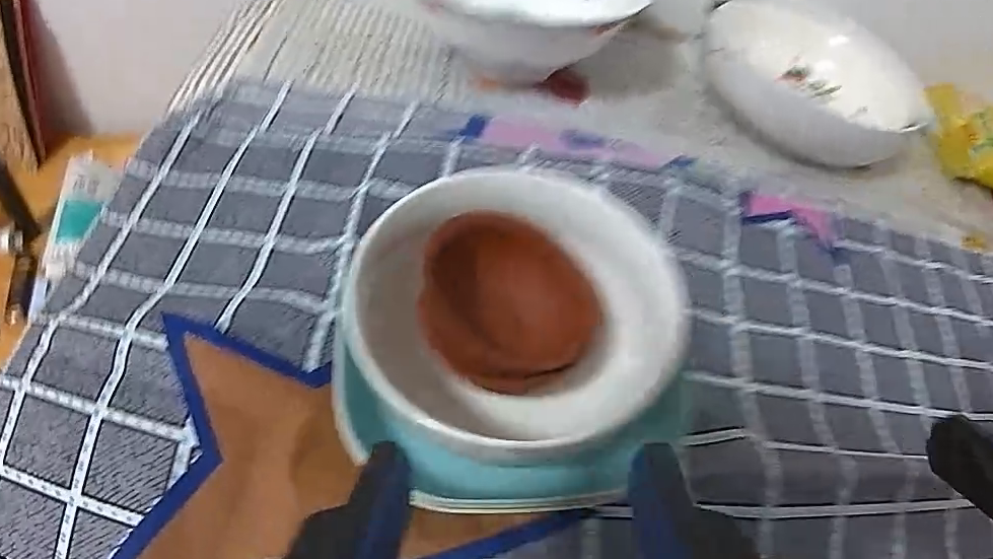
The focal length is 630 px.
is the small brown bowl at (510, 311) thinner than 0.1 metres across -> Yes.
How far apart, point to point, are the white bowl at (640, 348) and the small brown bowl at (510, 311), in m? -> 0.053 metres.
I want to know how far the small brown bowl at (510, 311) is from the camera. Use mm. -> 248 millimetres.
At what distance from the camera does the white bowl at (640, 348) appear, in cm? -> 23.2 centimetres.
